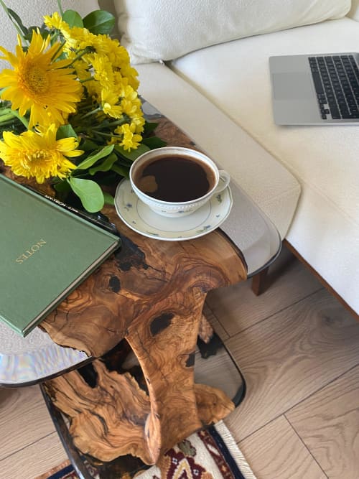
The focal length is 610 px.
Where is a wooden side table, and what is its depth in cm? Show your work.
Position in the image: (153, 333)
Endpoints: (110, 459), (187, 138)
Apparent span = sqrt((187 - 110)^2 + (459 - 138)^2) = 330 px
True span: about 44.1 cm
Depth = focal length * true span / apparent span = 610 * 44.1 / 330 = 81.5 cm
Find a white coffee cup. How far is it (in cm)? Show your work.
Position in the image: (177, 205)
Endpoints: (130, 179), (229, 182)
Apparent span = sqrt((229 - 130)^2 + (182 - 179)^2) = 99 px
True span: about 13.1 cm
Depth = focal length * true span / apparent span = 610 * 13.1 / 99 = 80.7 cm
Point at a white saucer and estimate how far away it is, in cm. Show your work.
Position in the image: (171, 224)
Endpoints: (118, 212), (224, 220)
Apparent span = sqrt((224 - 118)^2 + (220 - 212)^2) = 106 px
True span: about 13.9 cm
Depth = focal length * true span / apparent span = 610 * 13.9 / 106 = 80.0 cm
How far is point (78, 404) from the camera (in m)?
1.13
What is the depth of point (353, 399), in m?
1.18
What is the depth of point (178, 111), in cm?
117.0
